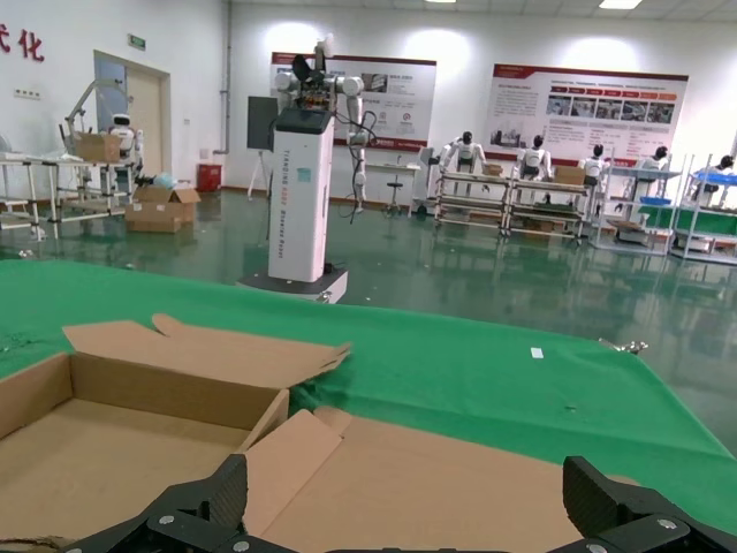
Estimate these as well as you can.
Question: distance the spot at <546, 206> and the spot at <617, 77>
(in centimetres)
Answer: approx. 199.2 centimetres

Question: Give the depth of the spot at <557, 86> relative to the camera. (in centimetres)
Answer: approx. 607.1 centimetres

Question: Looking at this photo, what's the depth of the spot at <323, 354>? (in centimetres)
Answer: approx. 62.7 centimetres

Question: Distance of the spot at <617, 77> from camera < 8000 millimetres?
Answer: yes

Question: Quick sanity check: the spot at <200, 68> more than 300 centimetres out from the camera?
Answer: yes

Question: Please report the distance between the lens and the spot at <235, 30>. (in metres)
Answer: approx. 6.649 metres

